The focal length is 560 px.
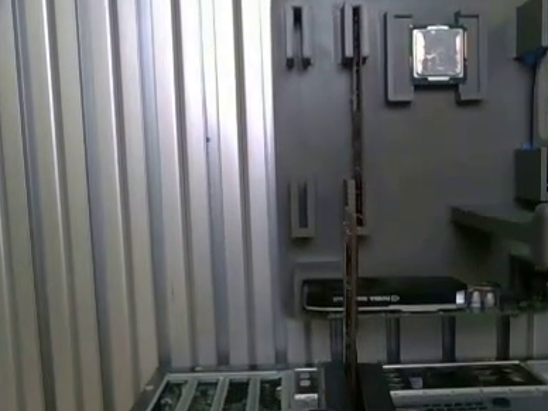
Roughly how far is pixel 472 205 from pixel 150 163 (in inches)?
8.48

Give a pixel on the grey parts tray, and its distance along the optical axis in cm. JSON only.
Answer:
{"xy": [421, 195], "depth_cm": 36.6}

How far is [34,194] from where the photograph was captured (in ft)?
1.24

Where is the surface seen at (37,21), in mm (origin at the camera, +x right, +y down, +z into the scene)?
(-151, -117, 371)

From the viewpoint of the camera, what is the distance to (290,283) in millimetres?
374

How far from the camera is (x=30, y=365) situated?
1.264 ft

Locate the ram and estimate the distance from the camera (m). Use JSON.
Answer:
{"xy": [356, 137], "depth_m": 0.362}

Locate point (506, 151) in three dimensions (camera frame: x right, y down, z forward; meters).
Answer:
(0.155, -0.036, 0.363)

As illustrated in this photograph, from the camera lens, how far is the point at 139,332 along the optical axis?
0.38 m

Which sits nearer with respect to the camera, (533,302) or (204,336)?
(533,302)

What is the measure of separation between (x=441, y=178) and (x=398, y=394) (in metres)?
0.14

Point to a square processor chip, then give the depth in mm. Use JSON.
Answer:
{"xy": [439, 54], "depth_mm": 348}

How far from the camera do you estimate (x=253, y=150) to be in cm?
37.4

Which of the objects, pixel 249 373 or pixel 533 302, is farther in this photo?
pixel 249 373

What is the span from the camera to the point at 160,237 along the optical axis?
37.8 cm

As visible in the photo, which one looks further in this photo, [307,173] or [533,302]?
[307,173]

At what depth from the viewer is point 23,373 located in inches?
15.23

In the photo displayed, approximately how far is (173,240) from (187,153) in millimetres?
59

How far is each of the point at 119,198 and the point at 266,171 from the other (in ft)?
0.32

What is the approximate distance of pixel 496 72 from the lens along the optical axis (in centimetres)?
36.0
